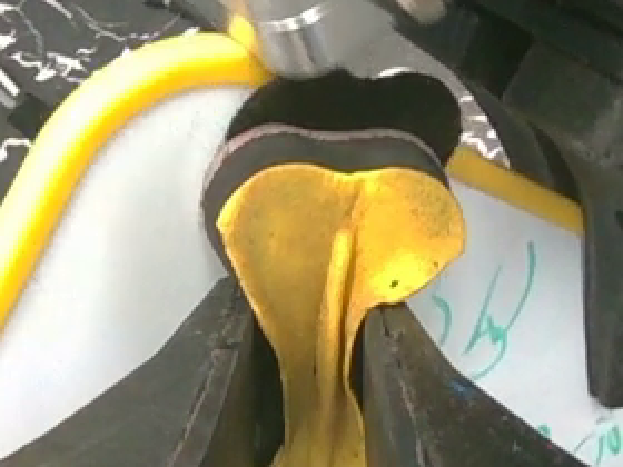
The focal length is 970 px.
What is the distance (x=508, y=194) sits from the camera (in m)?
0.187

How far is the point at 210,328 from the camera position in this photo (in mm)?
121

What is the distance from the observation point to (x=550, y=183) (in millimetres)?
194

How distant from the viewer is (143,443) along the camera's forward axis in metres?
0.085

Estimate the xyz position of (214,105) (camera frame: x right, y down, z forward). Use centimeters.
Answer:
(-1.4, -1.8, 13.6)

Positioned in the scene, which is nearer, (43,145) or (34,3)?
(43,145)

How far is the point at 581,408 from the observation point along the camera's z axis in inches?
9.45

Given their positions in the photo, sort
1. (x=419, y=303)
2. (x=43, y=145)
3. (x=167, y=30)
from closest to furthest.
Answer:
(x=43, y=145) < (x=419, y=303) < (x=167, y=30)

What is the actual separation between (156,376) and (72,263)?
0.042m

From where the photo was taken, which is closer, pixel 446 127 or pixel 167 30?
pixel 446 127

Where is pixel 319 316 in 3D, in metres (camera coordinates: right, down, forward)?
(0.001, 0.011, 0.131)

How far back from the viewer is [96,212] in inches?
5.42

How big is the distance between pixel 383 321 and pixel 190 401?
35 mm

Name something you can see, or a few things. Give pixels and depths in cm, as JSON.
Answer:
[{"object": "yellow eraser", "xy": [330, 239], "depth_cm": 12.7}]

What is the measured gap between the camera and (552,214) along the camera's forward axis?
0.646 feet

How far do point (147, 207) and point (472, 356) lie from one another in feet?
0.300

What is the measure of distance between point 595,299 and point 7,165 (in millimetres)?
341

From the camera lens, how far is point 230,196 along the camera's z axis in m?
0.128
